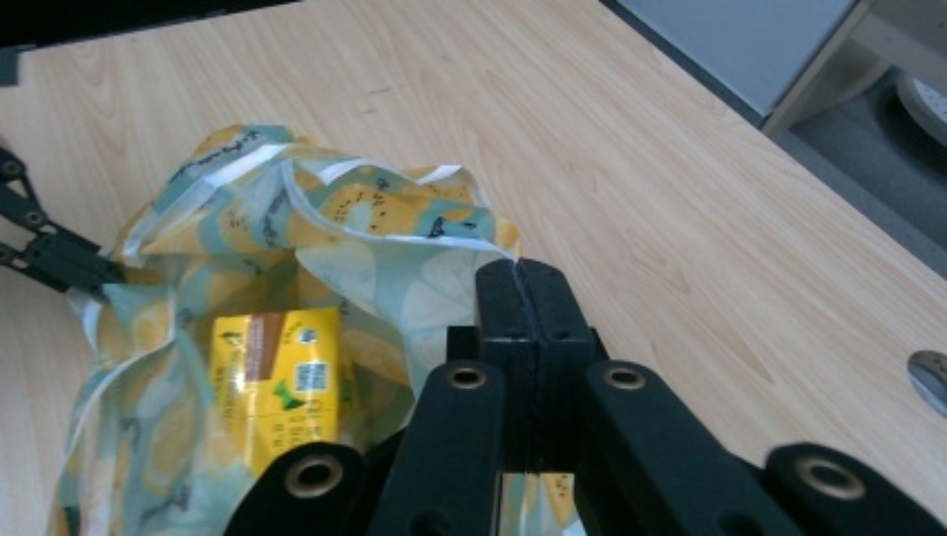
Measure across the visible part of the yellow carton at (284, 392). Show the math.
Physical span ~ 3.8 cm
Edge pixels: (216, 396), (341, 390)
Apparent span = sqrt((341 - 216)**2 + (396 - 390)**2) = 125 px
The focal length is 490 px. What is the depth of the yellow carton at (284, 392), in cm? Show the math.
Depth = focal length * physical span / apparent span = 490 * 3.8 / 125 = 14.9 cm
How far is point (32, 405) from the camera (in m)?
0.236
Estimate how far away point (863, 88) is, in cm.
151.0
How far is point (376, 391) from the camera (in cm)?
17.1
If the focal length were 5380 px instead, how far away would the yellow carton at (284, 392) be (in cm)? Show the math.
Depth = focal length * physical span / apparent span = 5380 * 3.8 / 125 = 163.6 cm
